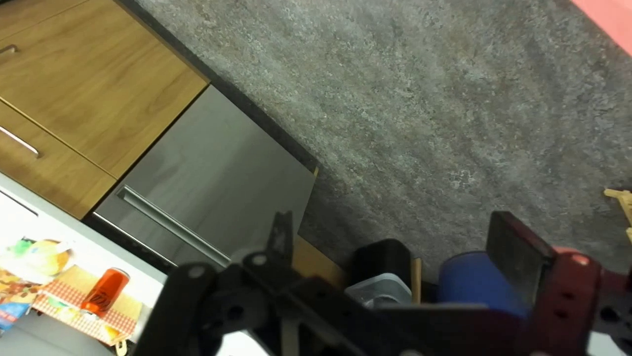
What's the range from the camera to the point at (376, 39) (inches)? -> 51.6 inches.
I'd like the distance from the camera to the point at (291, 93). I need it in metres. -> Close to 1.560 metres.
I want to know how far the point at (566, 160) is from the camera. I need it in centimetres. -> That's 145.9 centimetres.
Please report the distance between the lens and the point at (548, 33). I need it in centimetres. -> 116.6 centimetres or so.
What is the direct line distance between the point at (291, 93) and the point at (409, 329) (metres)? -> Just about 1.534 metres.
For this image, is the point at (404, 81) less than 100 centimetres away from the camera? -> No
